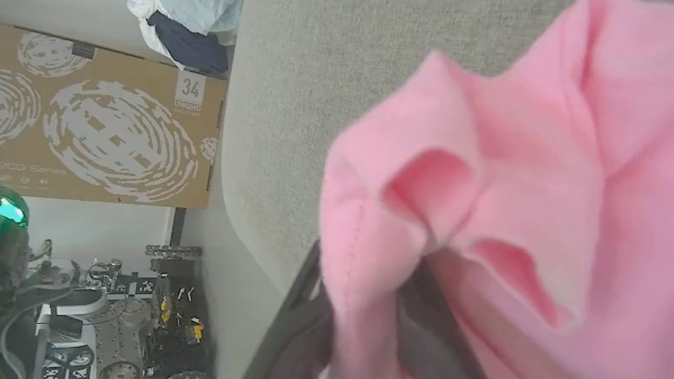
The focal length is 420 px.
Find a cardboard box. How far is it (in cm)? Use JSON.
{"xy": [102, 118], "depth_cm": 134.6}
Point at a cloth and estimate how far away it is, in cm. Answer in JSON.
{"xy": [197, 50], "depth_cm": 132.1}
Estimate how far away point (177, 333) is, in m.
1.45
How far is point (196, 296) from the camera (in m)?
1.55
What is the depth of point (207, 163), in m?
1.58
